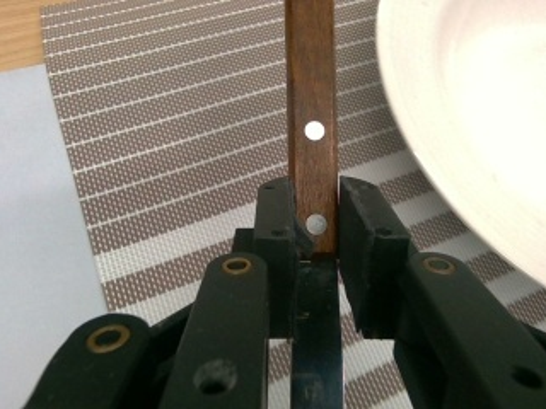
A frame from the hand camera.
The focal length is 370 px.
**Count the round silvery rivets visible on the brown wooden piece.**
Two rivets

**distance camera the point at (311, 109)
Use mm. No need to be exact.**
99 millimetres.

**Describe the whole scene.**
A black two-fingered gripper reaches in from the bottom and closes around a brown wooden handle with round metal rivets. The handle lies over a woven striped placemat in brown and white, with a white dish to the right. A pale, flat sheet-like surface is on the left, and a bit of light wood shows in the top left corner.

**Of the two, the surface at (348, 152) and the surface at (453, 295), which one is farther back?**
The surface at (348, 152).

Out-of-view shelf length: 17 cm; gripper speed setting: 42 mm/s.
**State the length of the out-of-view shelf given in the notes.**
17 cm

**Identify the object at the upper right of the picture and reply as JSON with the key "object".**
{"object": "white plate"}

